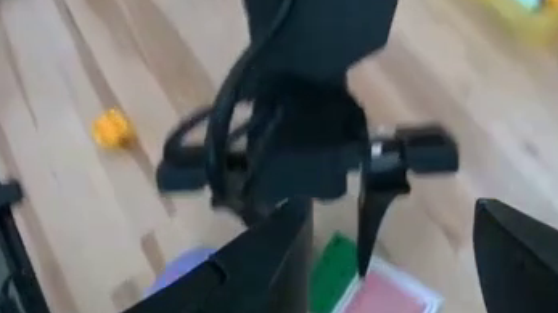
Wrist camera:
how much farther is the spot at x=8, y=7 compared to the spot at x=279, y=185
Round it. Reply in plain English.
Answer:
36 centimeters.
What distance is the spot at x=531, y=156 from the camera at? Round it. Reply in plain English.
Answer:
41 centimeters from the camera.
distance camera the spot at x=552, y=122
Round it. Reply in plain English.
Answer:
The spot at x=552, y=122 sits about 41 centimeters away.
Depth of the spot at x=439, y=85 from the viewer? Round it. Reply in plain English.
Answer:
Roughly 45 centimeters from the viewpoint.
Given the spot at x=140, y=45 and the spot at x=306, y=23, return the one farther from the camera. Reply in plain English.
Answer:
The spot at x=140, y=45.
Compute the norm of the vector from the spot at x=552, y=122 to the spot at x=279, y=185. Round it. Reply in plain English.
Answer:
Roughly 27 centimeters.
